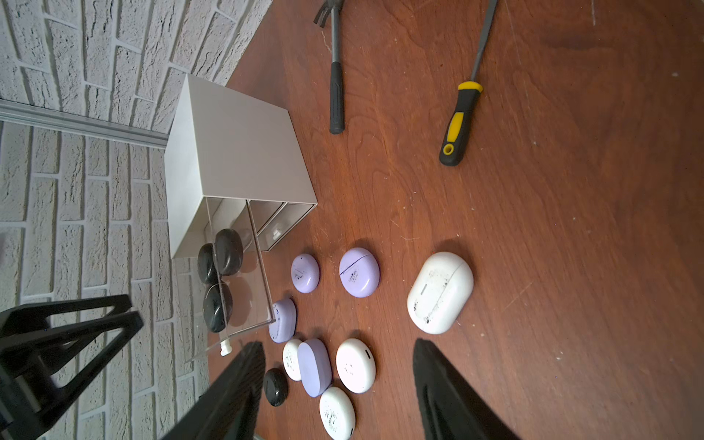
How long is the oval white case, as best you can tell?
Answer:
2.5in
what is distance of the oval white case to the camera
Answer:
7.5in
